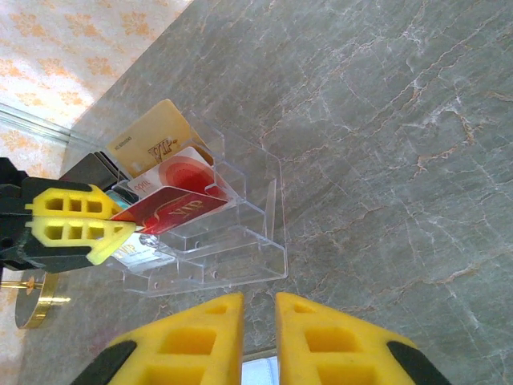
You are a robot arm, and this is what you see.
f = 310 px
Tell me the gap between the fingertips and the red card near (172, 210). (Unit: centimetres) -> 14.4 cm.
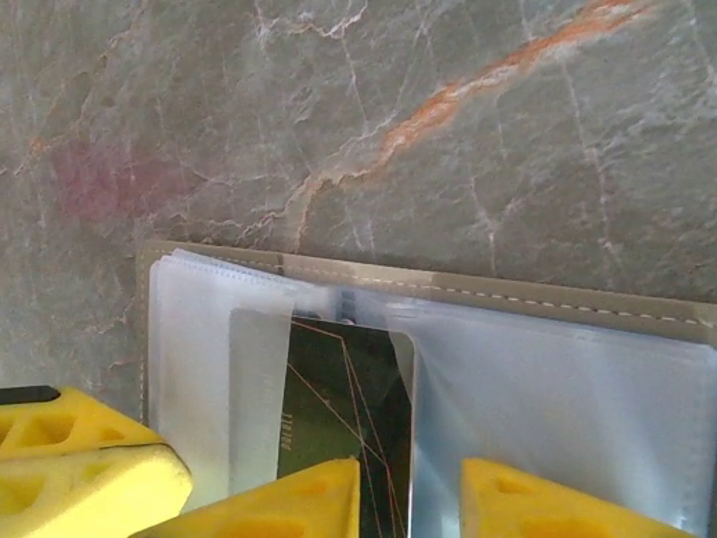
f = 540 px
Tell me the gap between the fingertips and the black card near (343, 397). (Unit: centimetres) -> 2.8 cm.
